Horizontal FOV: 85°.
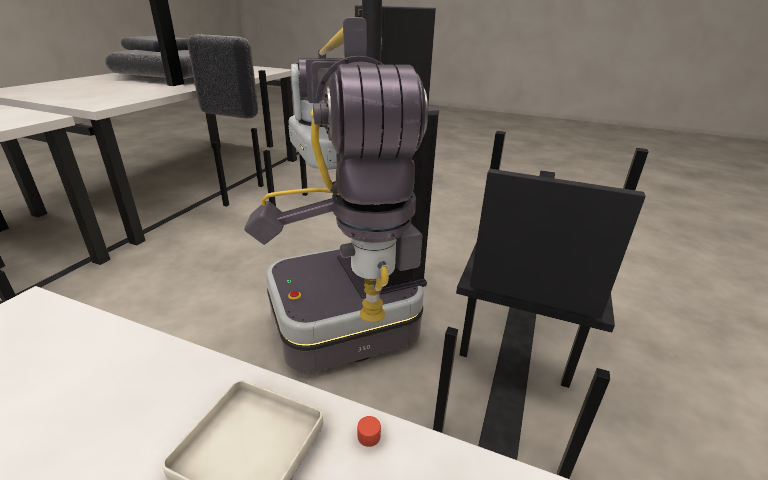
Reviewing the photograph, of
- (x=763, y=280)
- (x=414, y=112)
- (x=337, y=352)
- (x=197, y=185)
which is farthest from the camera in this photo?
(x=197, y=185)

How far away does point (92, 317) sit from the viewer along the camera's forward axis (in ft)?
2.220

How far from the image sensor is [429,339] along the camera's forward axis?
5.679 ft

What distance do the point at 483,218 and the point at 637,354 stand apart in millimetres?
1076

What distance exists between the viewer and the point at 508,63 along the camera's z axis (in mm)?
5278

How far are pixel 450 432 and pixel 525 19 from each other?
201.31 inches

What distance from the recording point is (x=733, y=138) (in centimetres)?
469.2

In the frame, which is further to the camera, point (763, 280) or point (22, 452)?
point (763, 280)

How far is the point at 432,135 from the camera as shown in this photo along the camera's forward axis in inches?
53.47

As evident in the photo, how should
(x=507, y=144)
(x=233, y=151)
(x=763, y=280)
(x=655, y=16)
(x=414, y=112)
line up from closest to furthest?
(x=414, y=112) → (x=763, y=280) → (x=233, y=151) → (x=507, y=144) → (x=655, y=16)

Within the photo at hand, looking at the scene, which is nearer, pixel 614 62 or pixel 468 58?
pixel 614 62

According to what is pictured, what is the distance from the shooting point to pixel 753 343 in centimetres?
176.1

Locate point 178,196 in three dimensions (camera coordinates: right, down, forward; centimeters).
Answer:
(-143.8, -30.4, 291.9)

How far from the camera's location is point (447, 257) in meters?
2.301

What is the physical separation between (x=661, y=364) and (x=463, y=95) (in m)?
4.705

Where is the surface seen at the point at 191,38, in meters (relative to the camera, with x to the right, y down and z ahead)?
(-1.031, -1.080, 2.234)

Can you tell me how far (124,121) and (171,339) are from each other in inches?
196.09

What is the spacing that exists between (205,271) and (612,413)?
1.880 meters

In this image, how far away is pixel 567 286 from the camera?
112.2 centimetres

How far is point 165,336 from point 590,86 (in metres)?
5.618

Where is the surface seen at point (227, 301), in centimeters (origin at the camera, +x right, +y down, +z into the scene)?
(-71.9, 28.2, 191.5)

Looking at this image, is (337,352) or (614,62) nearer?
(337,352)

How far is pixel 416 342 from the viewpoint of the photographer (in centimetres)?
171.3
